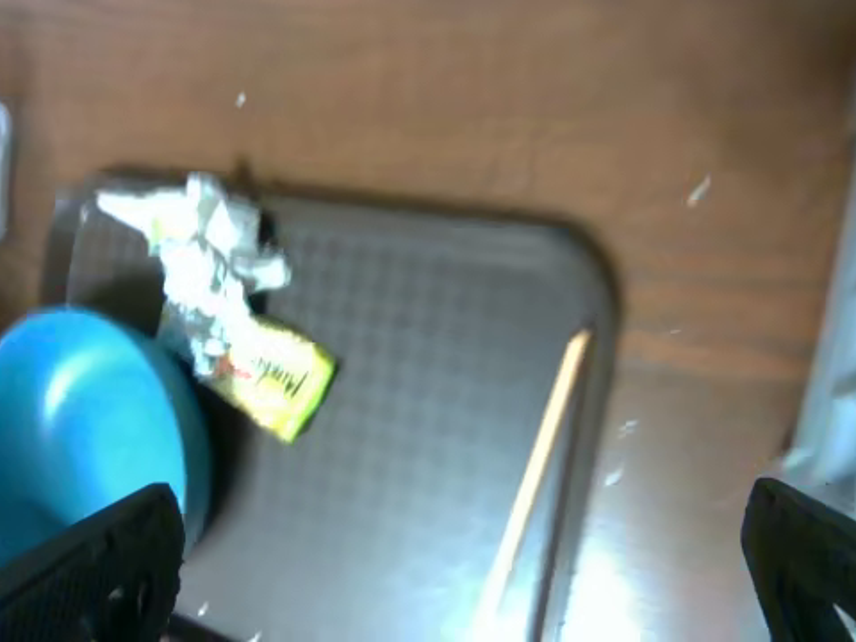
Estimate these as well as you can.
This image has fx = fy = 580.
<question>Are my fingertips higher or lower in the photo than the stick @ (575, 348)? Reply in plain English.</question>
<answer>The fingertips are lower in the photo.</answer>
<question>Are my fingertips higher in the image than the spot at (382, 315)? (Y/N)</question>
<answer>N.</answer>
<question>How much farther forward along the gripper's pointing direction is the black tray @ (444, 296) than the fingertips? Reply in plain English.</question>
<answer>Approximately 23.4 cm.</answer>
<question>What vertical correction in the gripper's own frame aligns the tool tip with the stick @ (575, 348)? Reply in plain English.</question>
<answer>The up/down offset of the stick @ (575, 348) from the tool axis, in the gripper's frame, is 6.9 cm down.</answer>
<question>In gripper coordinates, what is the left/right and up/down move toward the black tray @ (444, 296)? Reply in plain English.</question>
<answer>You'd move 0.4 cm to the left and 5.5 cm down.</answer>
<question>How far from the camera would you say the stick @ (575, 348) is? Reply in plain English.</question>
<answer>30.4 cm.</answer>
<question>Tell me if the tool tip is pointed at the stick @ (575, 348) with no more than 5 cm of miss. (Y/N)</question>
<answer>N</answer>
